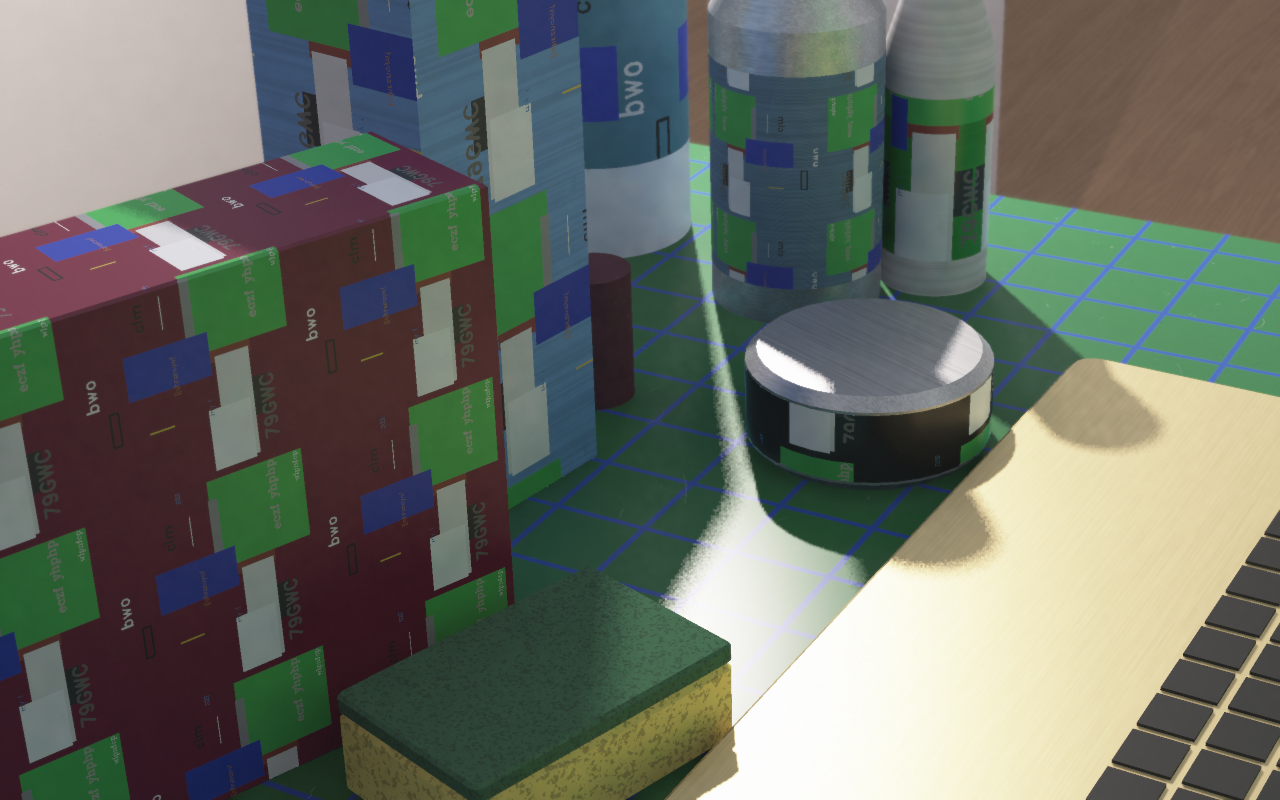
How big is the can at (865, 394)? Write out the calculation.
Actual span ≈ 8.3 cm
Edge pixels: (745, 394), (992, 394)
Span in pixels = 992 − 745 = 247 px
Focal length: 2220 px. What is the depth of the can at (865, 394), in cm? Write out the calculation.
Depth = focal length × actual span ÷ span in pixels = 2220 × 8.3 ÷ 247 = 74.6 cm
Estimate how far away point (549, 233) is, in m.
0.71
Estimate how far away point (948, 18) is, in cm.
83.1
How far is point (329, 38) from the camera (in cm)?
66.3
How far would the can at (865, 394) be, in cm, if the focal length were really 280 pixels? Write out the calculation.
Depth = focal length × actual span ÷ span in pixels = 280 × 8.3 ÷ 247 = 9.4 cm
